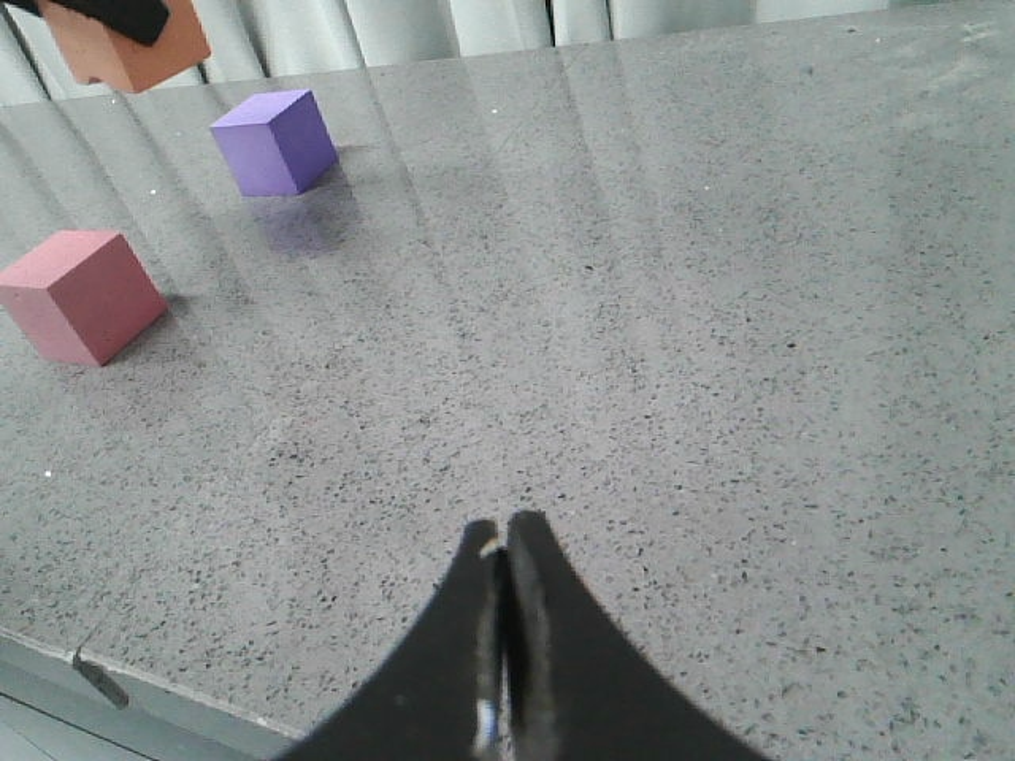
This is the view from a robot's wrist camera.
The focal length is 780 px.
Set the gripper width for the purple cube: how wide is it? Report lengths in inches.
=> 3.1 inches
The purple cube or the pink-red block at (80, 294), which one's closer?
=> the pink-red block
